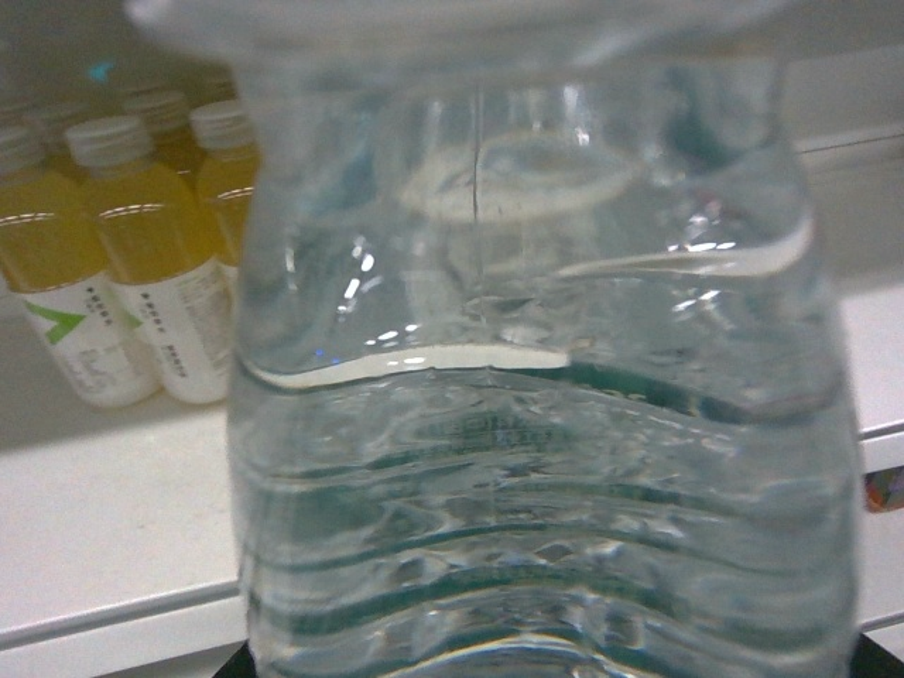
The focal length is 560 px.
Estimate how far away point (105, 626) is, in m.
0.27
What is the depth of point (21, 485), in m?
0.35
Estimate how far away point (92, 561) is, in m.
0.29
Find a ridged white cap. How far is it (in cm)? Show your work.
Pixel: (105, 141)
Edge pixels: (72, 152), (146, 130)
Span in the image = √((146 − 72)² + (152 − 130)²) = 77 px
Physical span ≈ 4.1 cm
Depth = focal length × physical span ÷ span in the image = 560 × 4.1 ÷ 77 = 29.8 cm
